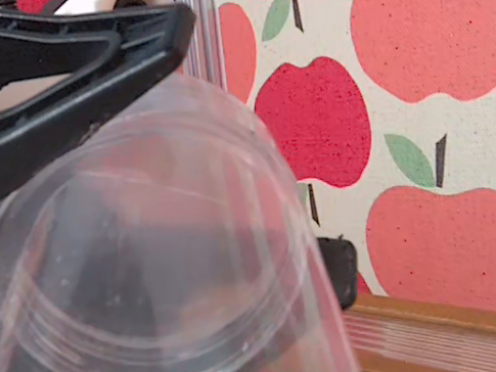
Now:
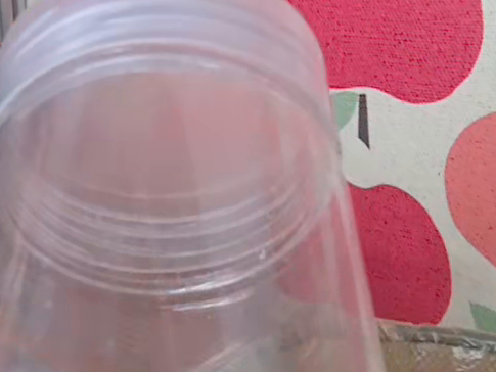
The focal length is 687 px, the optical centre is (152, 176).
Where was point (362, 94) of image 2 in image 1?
out of view
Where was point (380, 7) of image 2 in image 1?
out of view
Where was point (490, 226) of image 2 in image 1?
out of view
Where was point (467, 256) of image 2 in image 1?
out of view
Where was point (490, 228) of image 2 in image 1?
out of view
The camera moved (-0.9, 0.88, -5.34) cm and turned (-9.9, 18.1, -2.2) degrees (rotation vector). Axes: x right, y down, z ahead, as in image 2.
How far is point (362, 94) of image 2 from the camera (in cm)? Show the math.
Same point in image 1: out of view, so can't triangulate
Depth by eye: about 61.9 cm
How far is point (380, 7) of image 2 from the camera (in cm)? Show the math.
Same point in image 1: out of view, so can't triangulate
Depth by eye: about 59.5 cm
